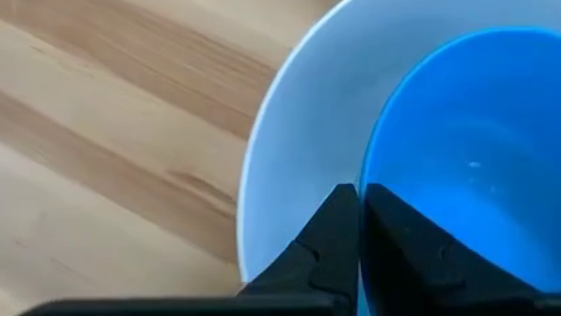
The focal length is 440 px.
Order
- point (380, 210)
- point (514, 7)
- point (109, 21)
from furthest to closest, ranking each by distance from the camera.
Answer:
point (109, 21) → point (514, 7) → point (380, 210)

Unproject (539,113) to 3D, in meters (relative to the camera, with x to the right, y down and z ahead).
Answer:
(0.086, -0.015, 0.138)

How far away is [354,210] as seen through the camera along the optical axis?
88 millimetres

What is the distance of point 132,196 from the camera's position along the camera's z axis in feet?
0.591

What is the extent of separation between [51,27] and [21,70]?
0.022 metres

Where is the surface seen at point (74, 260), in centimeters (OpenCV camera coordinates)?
(-7.7, 3.8, 17.7)

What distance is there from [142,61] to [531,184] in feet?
0.527

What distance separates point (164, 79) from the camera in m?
0.189

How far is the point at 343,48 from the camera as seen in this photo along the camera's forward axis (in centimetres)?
13.9

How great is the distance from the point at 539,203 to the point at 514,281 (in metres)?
0.105

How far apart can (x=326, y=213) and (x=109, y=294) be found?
0.119m

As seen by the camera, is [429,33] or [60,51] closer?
[429,33]

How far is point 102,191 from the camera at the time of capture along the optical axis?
18.2 centimetres

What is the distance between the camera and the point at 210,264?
0.173 meters

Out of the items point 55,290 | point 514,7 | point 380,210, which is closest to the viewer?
point 380,210

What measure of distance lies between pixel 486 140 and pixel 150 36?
0.471 ft

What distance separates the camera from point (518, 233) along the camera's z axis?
147 millimetres

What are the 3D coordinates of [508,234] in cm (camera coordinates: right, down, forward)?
(7.8, 2.6, 14.7)

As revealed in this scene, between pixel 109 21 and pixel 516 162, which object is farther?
pixel 109 21

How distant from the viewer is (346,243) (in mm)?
73

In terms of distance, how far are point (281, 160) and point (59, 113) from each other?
10.7cm

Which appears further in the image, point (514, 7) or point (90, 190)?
point (90, 190)

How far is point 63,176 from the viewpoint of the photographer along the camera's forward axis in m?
0.184
